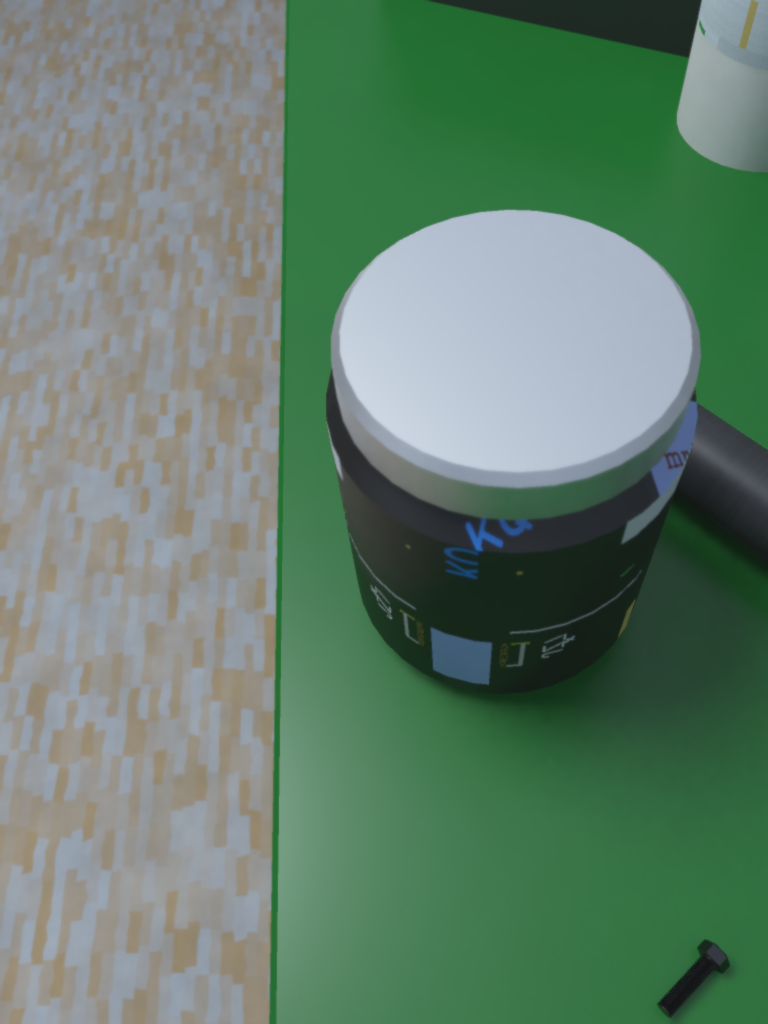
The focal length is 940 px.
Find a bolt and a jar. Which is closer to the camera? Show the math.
Bolt: pixel (694, 976), depth ≈ 20.7 cm
Jar: pixel (509, 441), depth ≈ 17.0 cm
Depths: 17.0 < 20.7
Closer: jar
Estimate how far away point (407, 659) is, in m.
0.247
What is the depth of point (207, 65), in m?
1.805
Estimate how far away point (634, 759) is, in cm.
23.8
